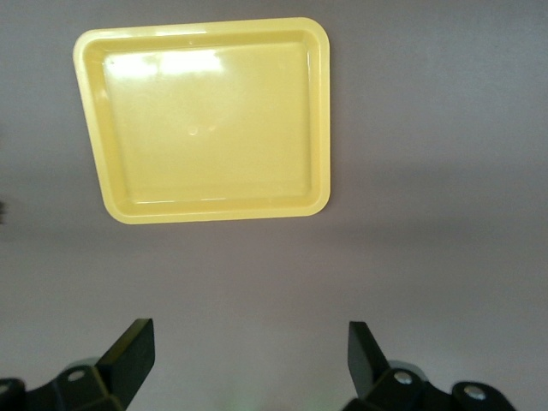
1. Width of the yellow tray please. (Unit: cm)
33
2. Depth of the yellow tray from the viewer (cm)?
45
